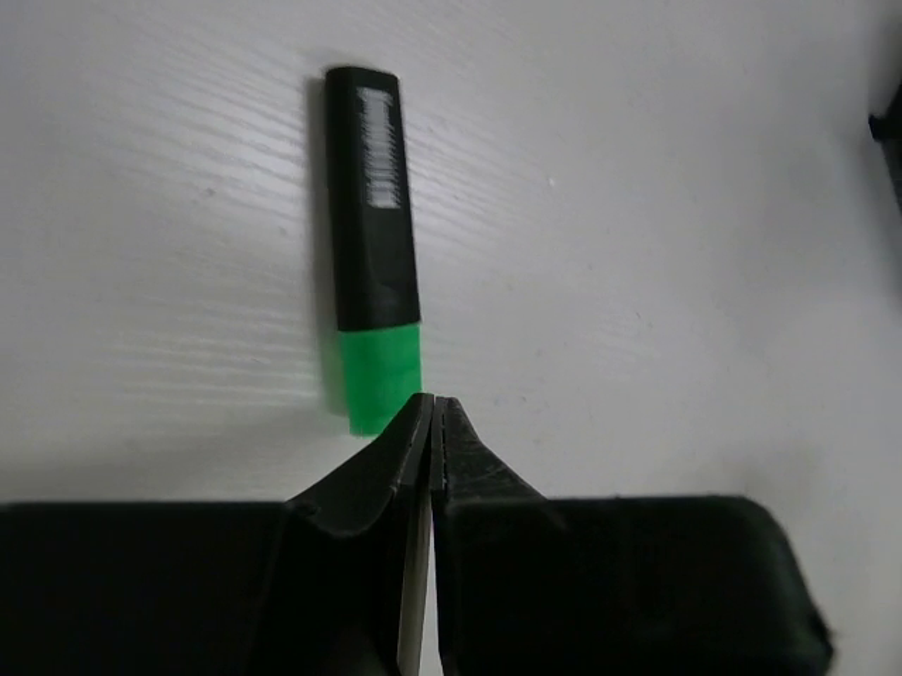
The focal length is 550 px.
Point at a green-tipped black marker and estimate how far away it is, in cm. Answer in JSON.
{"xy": [377, 296], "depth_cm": 15.9}
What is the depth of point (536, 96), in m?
0.201
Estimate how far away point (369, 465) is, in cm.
9.4
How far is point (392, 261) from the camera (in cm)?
16.0
